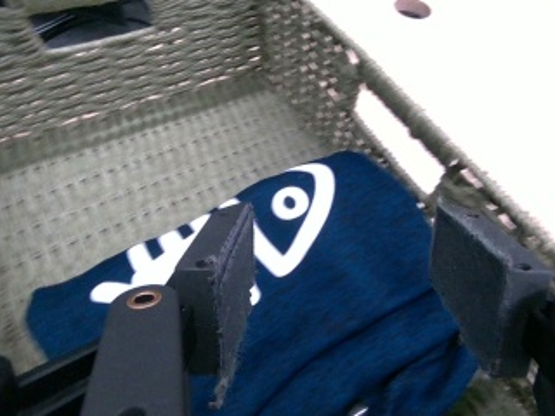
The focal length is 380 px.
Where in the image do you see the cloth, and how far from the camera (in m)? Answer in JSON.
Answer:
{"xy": [325, 338], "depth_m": 0.193}

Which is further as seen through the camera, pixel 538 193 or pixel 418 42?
pixel 418 42

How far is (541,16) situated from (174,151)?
0.49m

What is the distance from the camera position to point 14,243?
0.28 metres

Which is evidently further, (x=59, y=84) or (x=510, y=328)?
(x=59, y=84)

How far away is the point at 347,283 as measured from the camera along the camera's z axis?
20.2cm

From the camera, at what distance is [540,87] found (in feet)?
1.26

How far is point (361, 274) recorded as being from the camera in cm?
20.2

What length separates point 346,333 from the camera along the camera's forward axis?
0.629 ft

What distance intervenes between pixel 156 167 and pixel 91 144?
0.06 meters

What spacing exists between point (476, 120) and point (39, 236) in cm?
39.0

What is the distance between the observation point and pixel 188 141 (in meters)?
0.33

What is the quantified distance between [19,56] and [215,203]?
17.1 cm

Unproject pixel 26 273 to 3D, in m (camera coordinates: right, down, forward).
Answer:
(-0.169, 0.044, 0.270)

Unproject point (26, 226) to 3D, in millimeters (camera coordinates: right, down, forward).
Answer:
(-181, 13, 289)

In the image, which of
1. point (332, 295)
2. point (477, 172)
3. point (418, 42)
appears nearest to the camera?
point (477, 172)

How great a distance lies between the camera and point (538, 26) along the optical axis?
1.466ft

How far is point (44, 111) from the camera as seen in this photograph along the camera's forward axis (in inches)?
12.67
